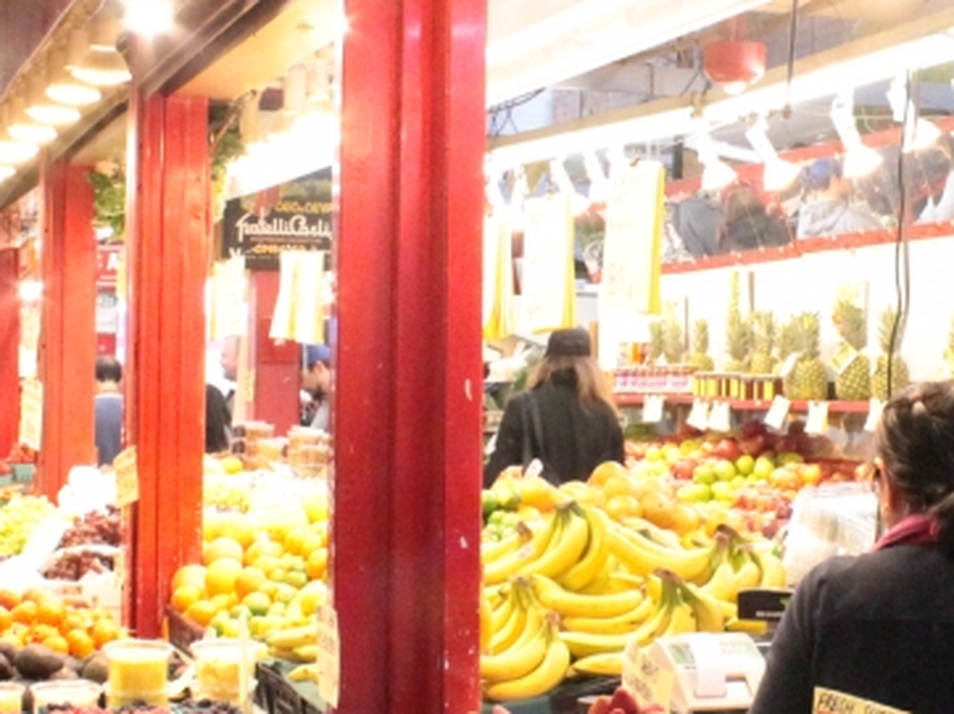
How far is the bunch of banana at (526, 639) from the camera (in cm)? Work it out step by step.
Edge pixels: (523, 576), (523, 695)
Physical size ≈ 33.3 cm
Apparent size = 695 - 576 = 119 px
Focal length ≈ 1910 px
Depth = focal length · physical size / apparent size = 1910 · 33.3 / 119 = 534.5 cm
